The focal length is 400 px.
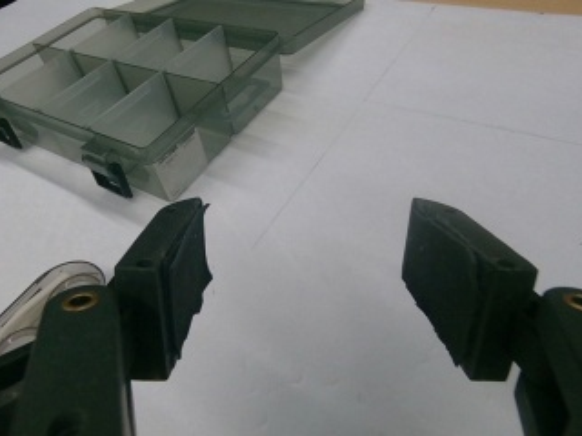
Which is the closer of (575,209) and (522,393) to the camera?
(522,393)

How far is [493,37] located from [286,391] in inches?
11.51

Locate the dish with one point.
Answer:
[33,304]

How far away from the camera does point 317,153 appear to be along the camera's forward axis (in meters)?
0.239

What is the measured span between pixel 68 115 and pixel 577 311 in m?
0.275

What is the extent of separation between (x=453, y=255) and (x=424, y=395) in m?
0.089

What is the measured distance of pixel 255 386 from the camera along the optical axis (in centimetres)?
15.6

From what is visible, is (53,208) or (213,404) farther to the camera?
(53,208)

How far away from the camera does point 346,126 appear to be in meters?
0.253

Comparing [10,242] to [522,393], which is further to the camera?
[10,242]

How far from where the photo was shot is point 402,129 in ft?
0.801

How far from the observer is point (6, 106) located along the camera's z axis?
0.806 ft

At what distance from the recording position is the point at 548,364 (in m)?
0.065

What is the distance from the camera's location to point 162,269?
73 mm

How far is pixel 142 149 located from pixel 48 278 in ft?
0.244

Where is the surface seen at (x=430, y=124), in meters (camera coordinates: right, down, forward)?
(0.085, -0.057, 0.244)

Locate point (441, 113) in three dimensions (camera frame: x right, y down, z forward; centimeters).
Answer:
(9.3, -6.5, 25.0)

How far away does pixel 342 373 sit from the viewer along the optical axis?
15.6 cm
